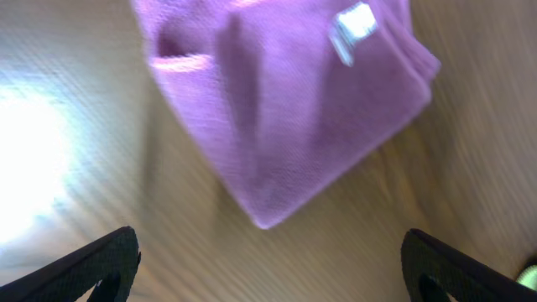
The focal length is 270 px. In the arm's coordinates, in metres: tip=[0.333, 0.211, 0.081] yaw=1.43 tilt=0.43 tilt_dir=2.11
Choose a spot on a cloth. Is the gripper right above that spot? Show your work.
Cloth: at (286, 113)
Going straight down, the gripper lands at: (221, 183)
Error right in the picture ≈ 0.038 m
Error up in the picture ≈ 0.045 m
Picture right, in the arm's axes = (cos(yaw), sin(yaw)) = (cos(1.43), sin(1.43)) = (0.140, 0.990)
Picture up, in the arm's axes = (-sin(yaw), cos(yaw)) = (-0.990, 0.140)
Move = error right × picture right + error up × picture up = 0.038 × (0.140, 0.990) + 0.045 × (-0.990, 0.140) = (-0.039, 0.044) m
Goal = tip + move = (0.333, 0.211) + (-0.039, 0.044) = (0.294, 0.255) m
Distance to move = √((-0.039)² + 0.044²) = 0.059 m
Lined up (within 0.02 m)? 0.059 ≥ 0.02, so no
